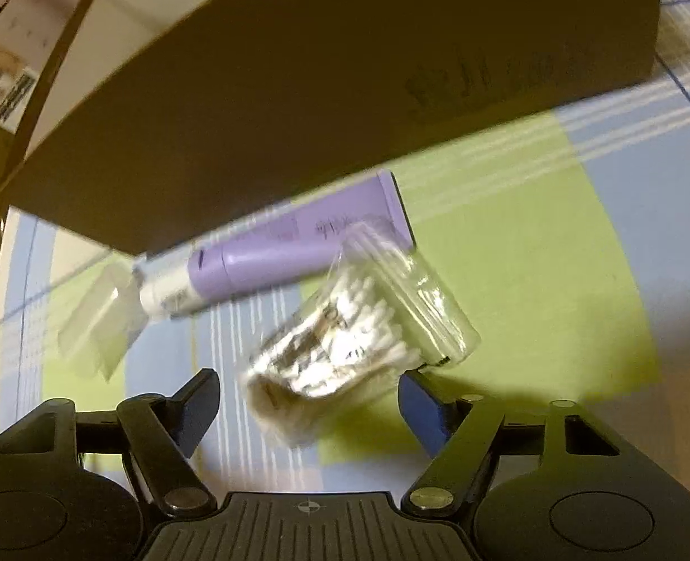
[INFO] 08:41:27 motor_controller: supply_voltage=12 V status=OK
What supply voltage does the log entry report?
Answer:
The log entry reports a supply voltage of 12 V.
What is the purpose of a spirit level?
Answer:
A spirit level is used to check whether a surface is perfectly horizontal or vertical.
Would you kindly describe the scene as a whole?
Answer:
The photograph shows a surface covered with a blue, green and white checked cloth, on which a purple tube with a white cap, a transparent bag of cotton swabs and a translucent plastic item are resting. A brown cardboard box occupies the upper part of the view. Dark gripper jaws are visible along the lower edge.
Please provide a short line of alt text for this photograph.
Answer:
A purple tube and a clear bag of cotton swabs lie beside a cardboard box on a checked cloth.
Find the real distance, not the image one, between the purple tube at column 287, row 255 and pixel column 647, row 262. Report lengths in centimeters.
Answer:
16.1 centimetres
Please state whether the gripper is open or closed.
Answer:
The gripper is open, with a clear gap between its two fingers.
Range to pixel column 647, row 262 (centimeters)?
Answer:
13.6 centimetres
